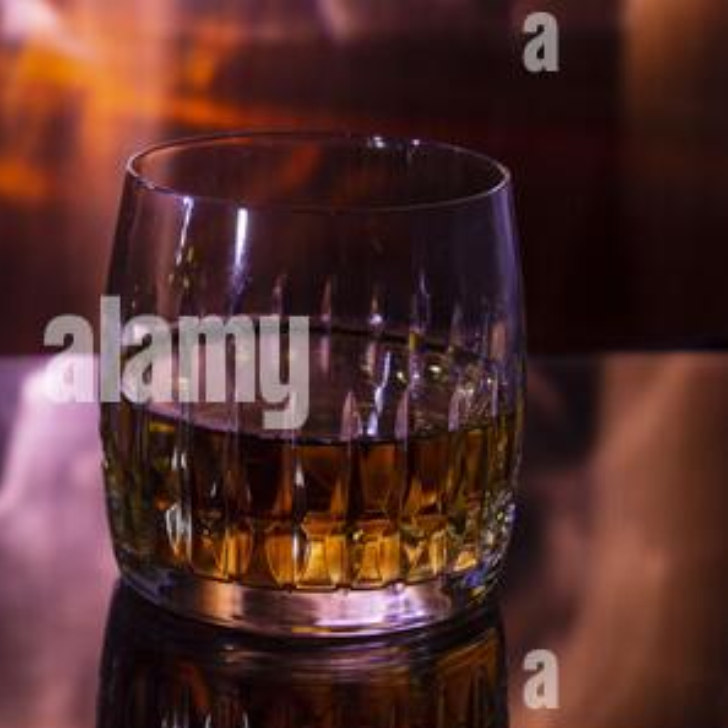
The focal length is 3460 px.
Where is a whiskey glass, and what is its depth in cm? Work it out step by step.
Position in the image: (366, 383)
Edges: (312, 633), (322, 133)
Size in pixels = sqrt((322 - 312)^2 + (633 - 133)^2) = 500 px
Actual size ≈ 9.8 cm
Depth = focal length * actual size / size in pixels = 3460 * 9.8 / 500 = 67.8 cm
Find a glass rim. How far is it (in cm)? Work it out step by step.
Position in the image: (319, 140)
Edges: (128, 160), (511, 180)
Size in pixels = sqrt((511 - 128)^2 + (180 - 160)^2) = 384 px
Actual size ≈ 7.7 cm
Depth = focal length * actual size / size in pixels = 3460 * 7.7 / 384 = 69.4 cm
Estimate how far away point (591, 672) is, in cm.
68.3
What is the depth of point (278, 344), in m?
0.686
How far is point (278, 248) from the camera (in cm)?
66.7
